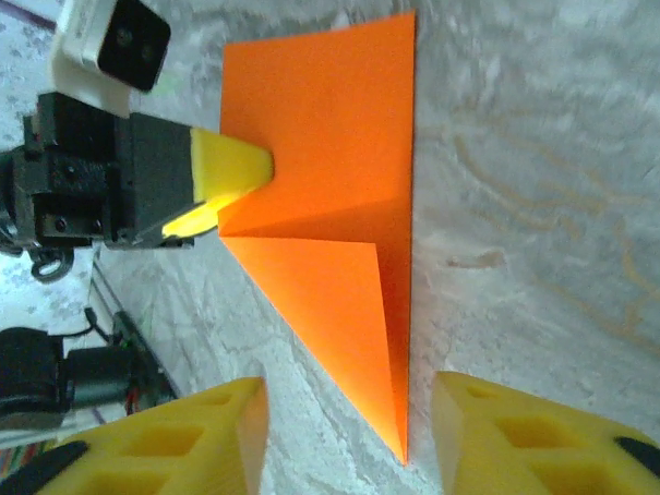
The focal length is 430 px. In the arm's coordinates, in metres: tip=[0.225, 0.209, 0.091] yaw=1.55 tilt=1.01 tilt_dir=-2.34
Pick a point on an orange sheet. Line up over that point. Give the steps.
Orange sheet: at (320, 238)
Spot straight below the gripper: (524, 361)
Error right in the picture: about -0.081 m
Error up in the picture: about 0.051 m
Picture right, in the arm's axes = (cos(yaw), sin(yaw)) = (cos(1.55), sin(1.55)) = (0.021, 1.000)
Picture up, in the arm's axes = (-sin(yaw), cos(yaw)) = (-1.000, 0.021)
Move = error right * picture right + error up * picture up = -0.081 * (0.021, 1.000) + 0.051 * (-1.000, 0.021) = (-0.053, -0.080) m
New position = tip + move = (0.225, 0.209) + (-0.053, -0.080) = (0.172, 0.129) m
Distance to move = sqrt((-0.053)^2 + (-0.080)^2) = 0.096 m
Lined up before moving (within 0.02 m)? 0.096 >= 0.02, so no
